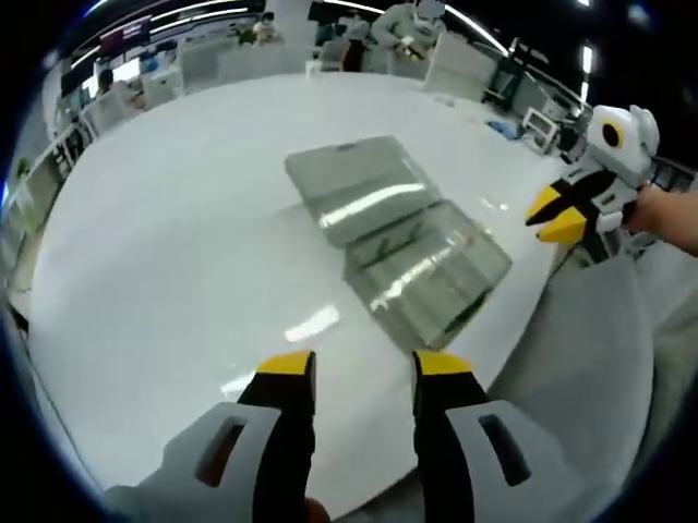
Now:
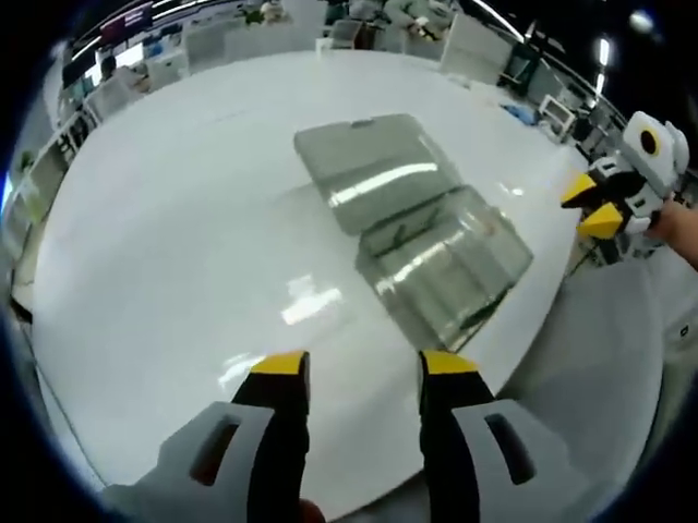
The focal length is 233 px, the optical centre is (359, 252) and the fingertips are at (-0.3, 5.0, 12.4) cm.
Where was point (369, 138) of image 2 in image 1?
[355, 161]
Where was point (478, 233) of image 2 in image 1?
[459, 245]
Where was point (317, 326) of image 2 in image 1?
[308, 334]
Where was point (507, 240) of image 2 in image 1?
[486, 248]
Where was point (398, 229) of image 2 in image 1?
[382, 242]
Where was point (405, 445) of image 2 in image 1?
[400, 446]
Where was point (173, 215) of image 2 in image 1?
[170, 232]
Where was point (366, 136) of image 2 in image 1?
[352, 159]
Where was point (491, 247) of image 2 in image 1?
[470, 256]
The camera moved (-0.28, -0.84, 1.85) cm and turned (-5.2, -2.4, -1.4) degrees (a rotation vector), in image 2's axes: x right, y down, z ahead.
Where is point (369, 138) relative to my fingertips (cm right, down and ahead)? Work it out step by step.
Same point in image 1: (355, 161)
Lens distortion: small
Without the rotation = (355, 161) rotated by (5.2, 2.4, 1.4) degrees = (367, 136)
Shift in x = 367 - 369 = -2 px, too small to triangulate
Depth ~ 23.3 cm
Right of the camera ~ 1.1 cm
Down from the camera ~ -12.5 cm
From the fingertips = (right, down, depth) - fingertips = (1.1, -12.5, 23.3) - (-0.3, 5.0, 12.4) = (1.4, -17.5, 10.9) cm
If I closed now, would that point be between the fingertips? no
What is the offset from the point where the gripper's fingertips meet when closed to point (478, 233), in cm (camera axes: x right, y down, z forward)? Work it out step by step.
Same point in image 1: (459, 245)
Lens distortion: small
Without the rotation = (459, 245) rotated by (5.2, 2.4, 1.4) degrees = (472, 226)
Shift in y = 226 - 233 = -7 px, too small to triangulate
Depth ~ 25.8 cm
Right of the camera ~ 14.6 cm
Down from the camera ~ -2.3 cm
From the fingertips = (right, down, depth) - fingertips = (14.6, -2.3, 25.8) - (-0.3, 5.0, 12.4) = (14.9, -7.3, 13.4) cm
If I closed now, would that point be between the fingertips? no
